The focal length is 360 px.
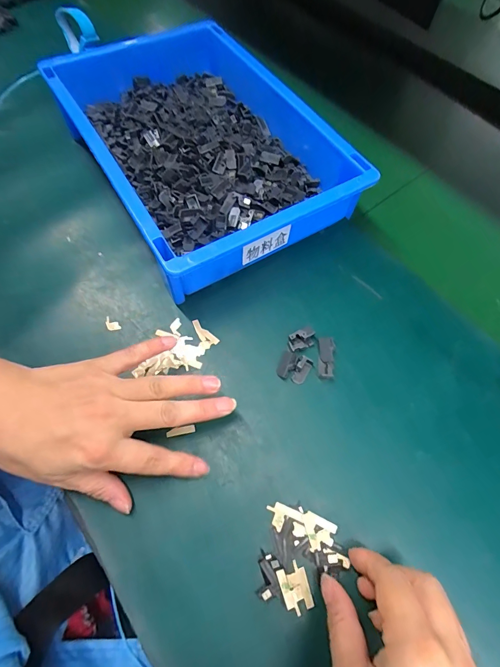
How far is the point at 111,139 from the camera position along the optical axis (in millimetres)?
383

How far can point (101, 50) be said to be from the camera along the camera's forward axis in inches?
15.08

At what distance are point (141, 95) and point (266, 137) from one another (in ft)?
0.517

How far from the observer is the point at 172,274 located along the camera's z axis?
26.2 cm

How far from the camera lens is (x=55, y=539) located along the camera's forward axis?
320 millimetres

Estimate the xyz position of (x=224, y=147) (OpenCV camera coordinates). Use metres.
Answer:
(-0.027, -0.194, 0.362)

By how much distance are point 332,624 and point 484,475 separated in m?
0.155

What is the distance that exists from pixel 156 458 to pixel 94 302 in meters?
0.161

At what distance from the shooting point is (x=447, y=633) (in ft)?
0.607

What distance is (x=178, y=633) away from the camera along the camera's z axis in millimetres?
236

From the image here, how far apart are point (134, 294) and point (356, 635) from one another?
0.969ft

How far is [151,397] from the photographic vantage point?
251mm

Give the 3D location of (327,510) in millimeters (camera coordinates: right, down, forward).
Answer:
(55, 125, 259)

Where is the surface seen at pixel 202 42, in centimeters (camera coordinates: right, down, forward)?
(-5.6, -34.3, 40.5)

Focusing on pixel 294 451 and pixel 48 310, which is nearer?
pixel 294 451

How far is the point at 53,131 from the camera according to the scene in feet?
1.393

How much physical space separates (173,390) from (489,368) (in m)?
0.262

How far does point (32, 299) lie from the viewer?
1.096 feet

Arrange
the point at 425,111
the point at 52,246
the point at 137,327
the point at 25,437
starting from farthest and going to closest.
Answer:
the point at 425,111, the point at 52,246, the point at 137,327, the point at 25,437

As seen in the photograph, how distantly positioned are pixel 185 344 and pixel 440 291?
0.807 ft

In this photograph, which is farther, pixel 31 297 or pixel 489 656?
pixel 31 297

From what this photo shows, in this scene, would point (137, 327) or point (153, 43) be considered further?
point (153, 43)

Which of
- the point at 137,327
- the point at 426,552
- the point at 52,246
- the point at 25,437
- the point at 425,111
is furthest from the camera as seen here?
the point at 425,111
